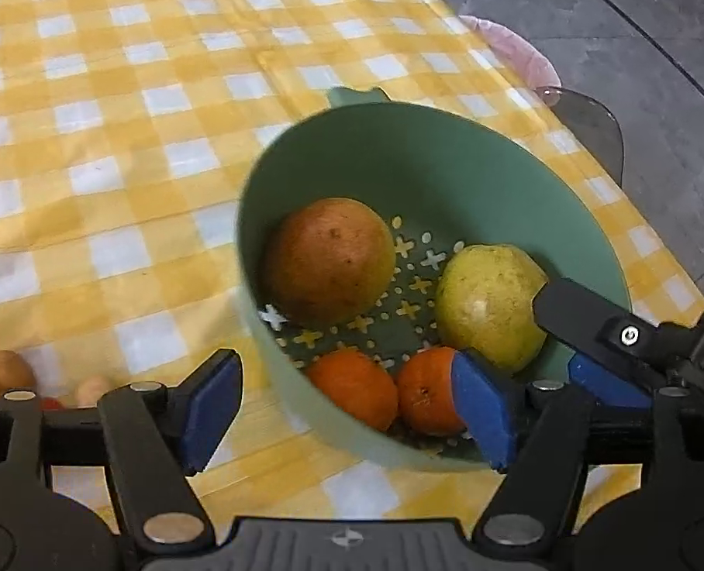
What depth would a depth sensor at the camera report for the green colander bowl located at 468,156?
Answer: 32.2 cm
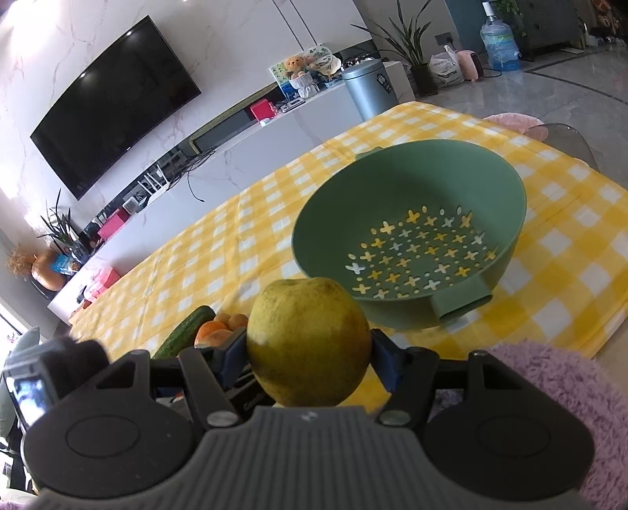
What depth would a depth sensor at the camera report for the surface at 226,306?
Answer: 36.9 cm
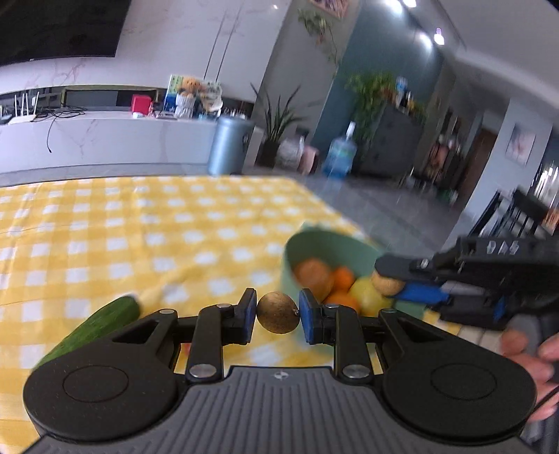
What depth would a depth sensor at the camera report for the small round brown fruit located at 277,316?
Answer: 13.3 cm
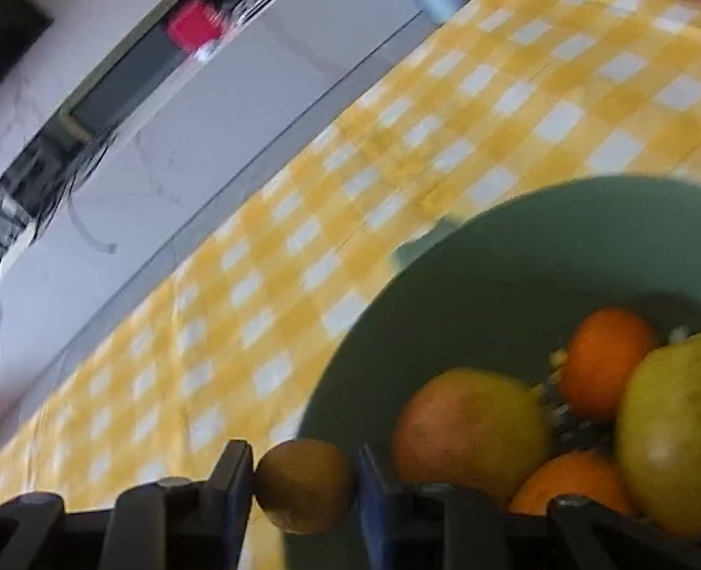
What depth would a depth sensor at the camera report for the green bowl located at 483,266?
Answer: 25.3 cm
